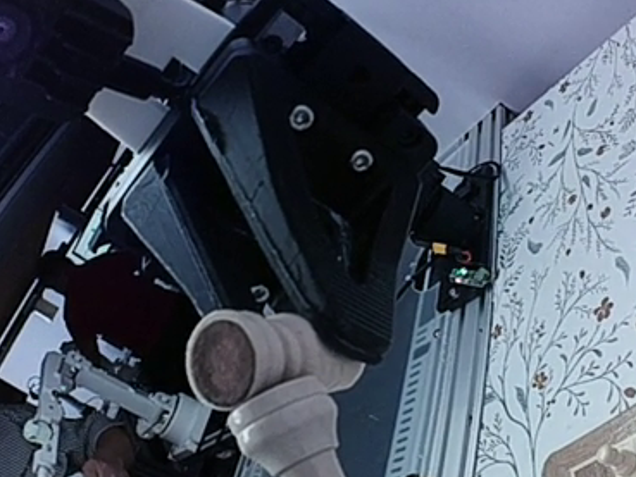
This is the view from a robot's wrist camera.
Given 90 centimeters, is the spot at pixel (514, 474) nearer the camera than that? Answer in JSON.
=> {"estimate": true}
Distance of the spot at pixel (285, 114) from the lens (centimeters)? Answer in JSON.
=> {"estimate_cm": 13.7}
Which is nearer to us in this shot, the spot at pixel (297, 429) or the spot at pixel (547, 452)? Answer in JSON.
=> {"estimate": "spot at pixel (297, 429)"}
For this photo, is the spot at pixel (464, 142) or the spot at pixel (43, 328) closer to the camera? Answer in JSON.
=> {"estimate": "spot at pixel (464, 142)"}
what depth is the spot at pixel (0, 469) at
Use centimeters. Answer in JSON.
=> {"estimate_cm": 98.5}
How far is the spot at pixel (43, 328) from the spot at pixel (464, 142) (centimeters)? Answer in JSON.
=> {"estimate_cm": 323.6}
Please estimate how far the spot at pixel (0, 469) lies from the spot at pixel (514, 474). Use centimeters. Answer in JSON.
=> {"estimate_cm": 100.0}
